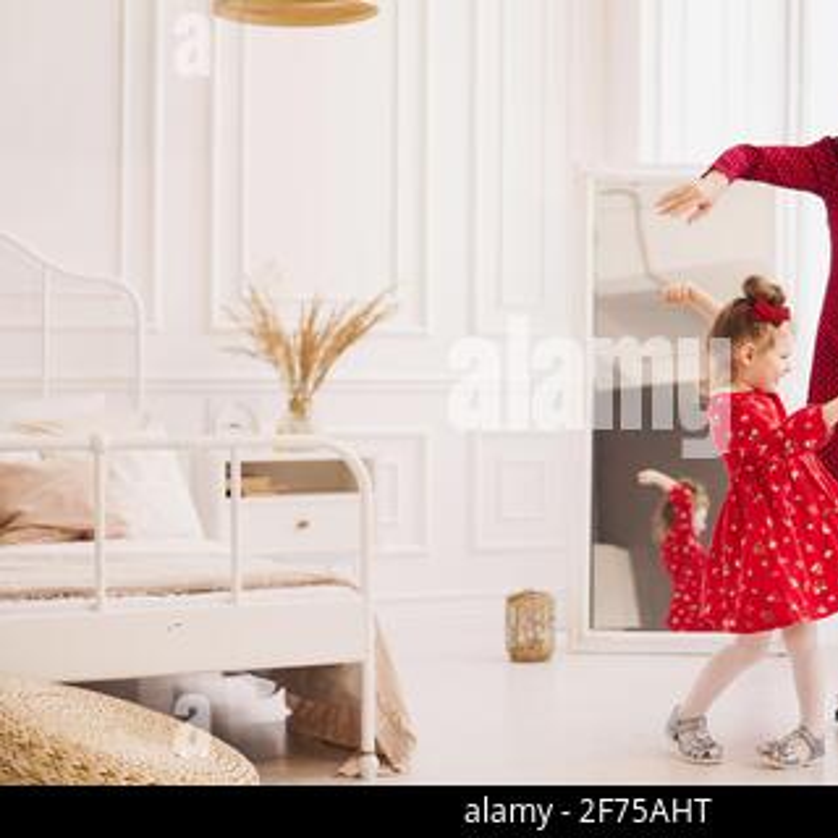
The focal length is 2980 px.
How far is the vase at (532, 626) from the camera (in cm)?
851.6
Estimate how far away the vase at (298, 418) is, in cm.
857.8
